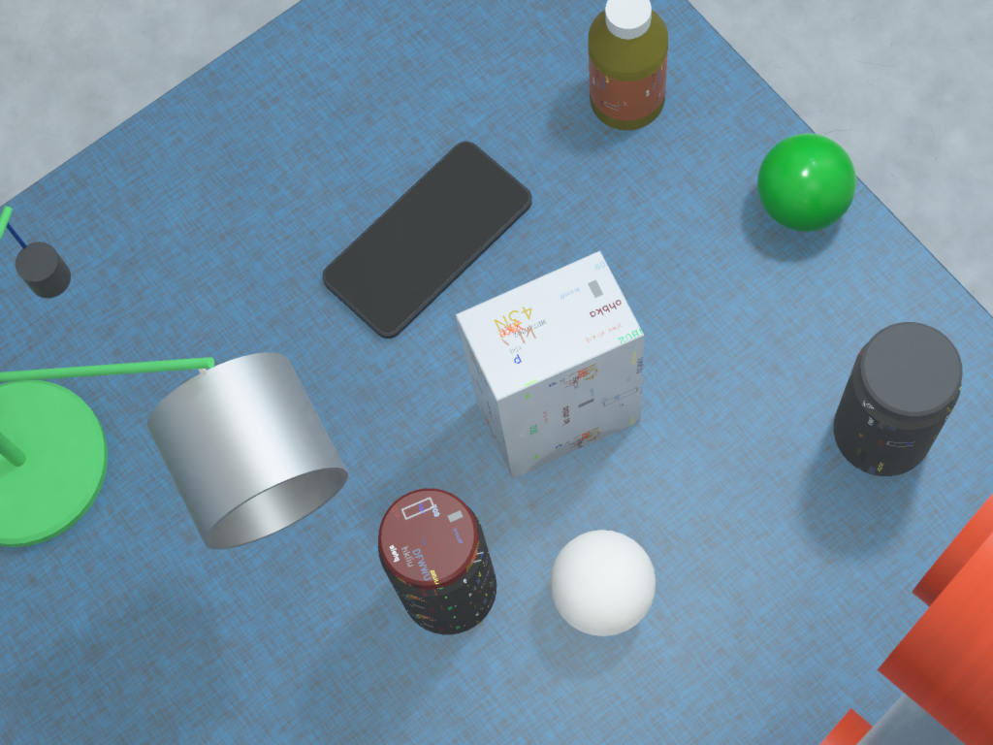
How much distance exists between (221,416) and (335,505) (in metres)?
0.24

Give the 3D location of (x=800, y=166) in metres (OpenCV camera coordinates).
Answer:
(0.202, -0.137, 1.140)

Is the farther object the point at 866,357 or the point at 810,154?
the point at 810,154

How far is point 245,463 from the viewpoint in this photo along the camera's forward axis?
3.009ft

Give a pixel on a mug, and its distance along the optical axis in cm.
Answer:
[246, 450], 91.9 cm

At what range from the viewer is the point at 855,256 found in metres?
1.19

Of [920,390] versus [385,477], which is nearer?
[920,390]

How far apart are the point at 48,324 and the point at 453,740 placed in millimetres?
411

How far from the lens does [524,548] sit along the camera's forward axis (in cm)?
113.1

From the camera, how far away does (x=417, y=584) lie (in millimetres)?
987

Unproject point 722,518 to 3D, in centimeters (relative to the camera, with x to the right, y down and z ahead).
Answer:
(14.9, 9.6, 112.9)

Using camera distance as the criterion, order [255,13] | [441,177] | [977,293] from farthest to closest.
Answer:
[255,13] → [977,293] → [441,177]

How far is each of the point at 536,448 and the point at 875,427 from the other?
21.5cm

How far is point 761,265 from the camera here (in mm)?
1188

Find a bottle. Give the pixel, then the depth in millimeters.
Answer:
[627, 64], 1150 millimeters

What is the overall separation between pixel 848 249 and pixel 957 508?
0.20 metres

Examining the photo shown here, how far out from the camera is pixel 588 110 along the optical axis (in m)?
1.24

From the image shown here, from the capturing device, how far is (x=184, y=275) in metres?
1.22

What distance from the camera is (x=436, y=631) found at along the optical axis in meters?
1.10
